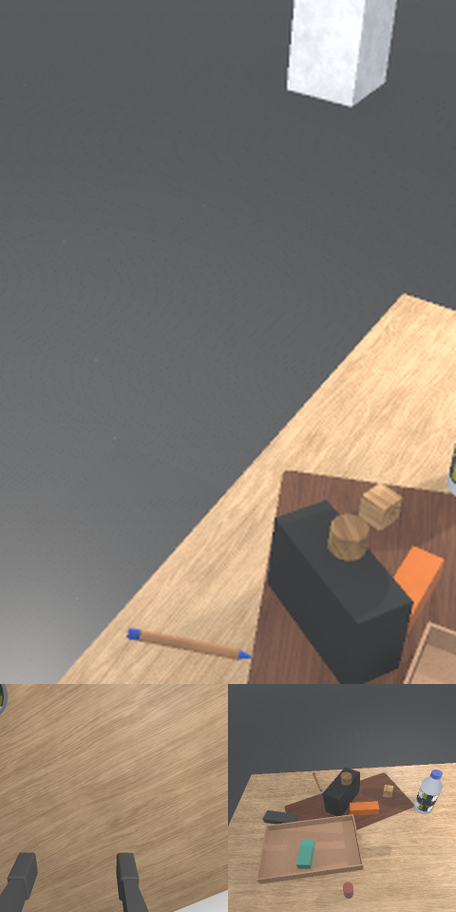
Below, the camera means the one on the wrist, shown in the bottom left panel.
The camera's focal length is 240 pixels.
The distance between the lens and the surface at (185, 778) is 34.0 cm.
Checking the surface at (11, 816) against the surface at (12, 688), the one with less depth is the surface at (12, 688).
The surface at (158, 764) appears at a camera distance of 32.9 cm.
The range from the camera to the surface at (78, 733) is 30.3 cm.
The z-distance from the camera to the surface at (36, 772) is 31.6 cm.
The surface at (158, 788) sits 34.2 cm from the camera.
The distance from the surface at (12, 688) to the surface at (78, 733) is 9.6 cm.
